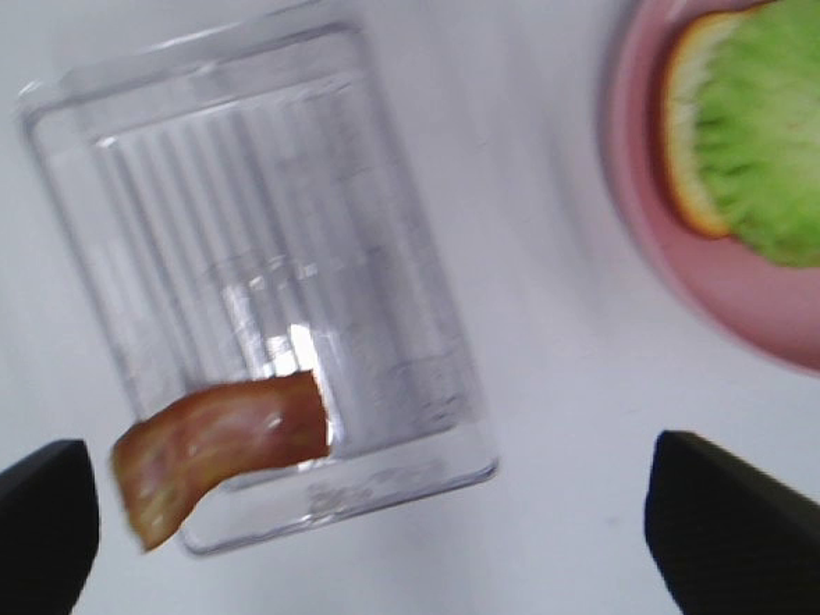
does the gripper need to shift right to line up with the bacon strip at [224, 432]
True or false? false
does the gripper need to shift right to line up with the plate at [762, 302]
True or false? true
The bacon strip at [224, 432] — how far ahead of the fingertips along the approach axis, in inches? 7 inches
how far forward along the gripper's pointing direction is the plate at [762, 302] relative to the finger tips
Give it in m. 0.18 meters
